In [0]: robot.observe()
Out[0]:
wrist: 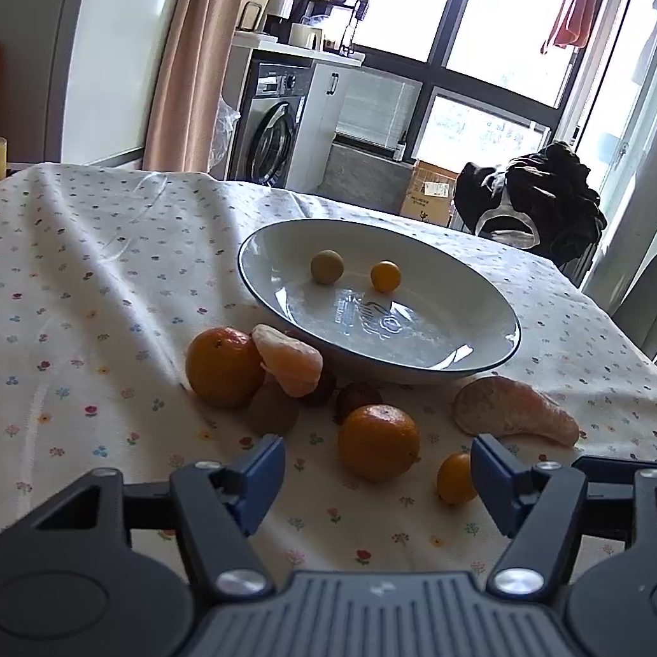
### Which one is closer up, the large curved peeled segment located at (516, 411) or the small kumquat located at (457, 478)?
The small kumquat

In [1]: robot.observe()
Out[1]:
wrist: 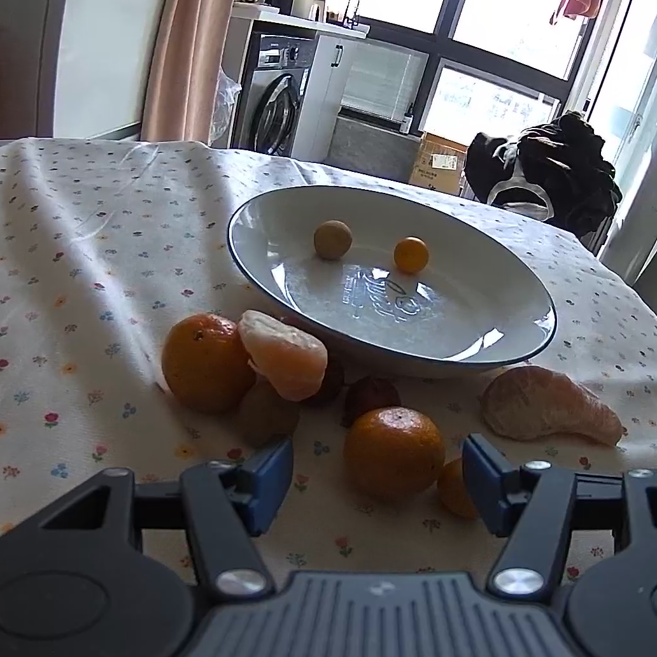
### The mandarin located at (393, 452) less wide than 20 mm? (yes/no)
No

